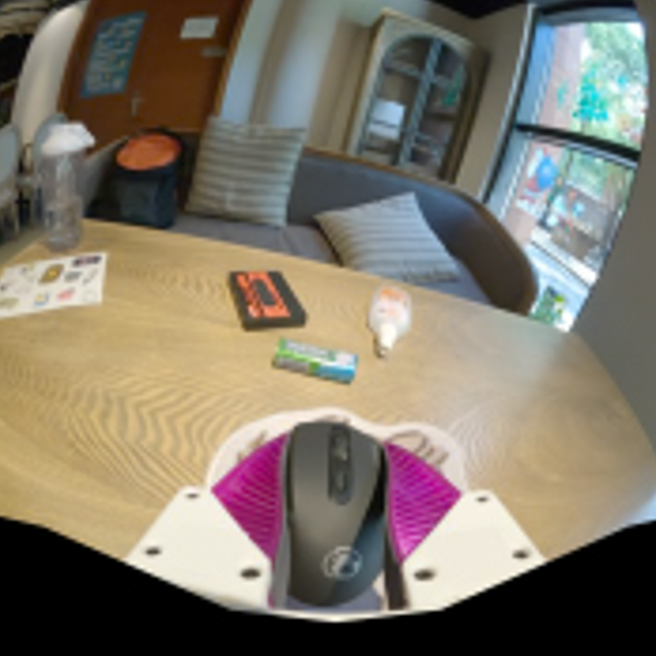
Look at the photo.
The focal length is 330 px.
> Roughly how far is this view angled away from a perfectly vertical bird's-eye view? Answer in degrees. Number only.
56
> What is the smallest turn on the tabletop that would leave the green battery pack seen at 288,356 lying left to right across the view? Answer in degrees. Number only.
6
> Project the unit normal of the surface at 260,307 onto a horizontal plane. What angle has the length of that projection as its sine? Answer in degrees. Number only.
1
